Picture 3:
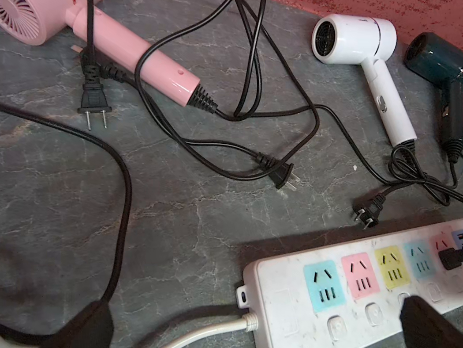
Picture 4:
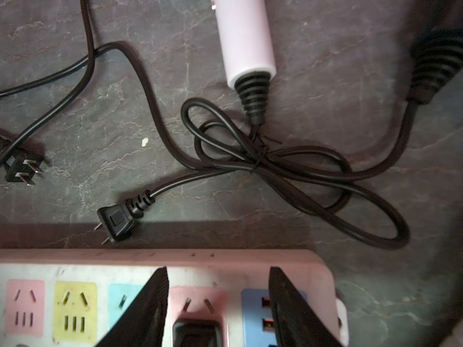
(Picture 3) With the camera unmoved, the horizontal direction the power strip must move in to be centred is left.
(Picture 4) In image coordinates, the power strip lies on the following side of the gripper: left.
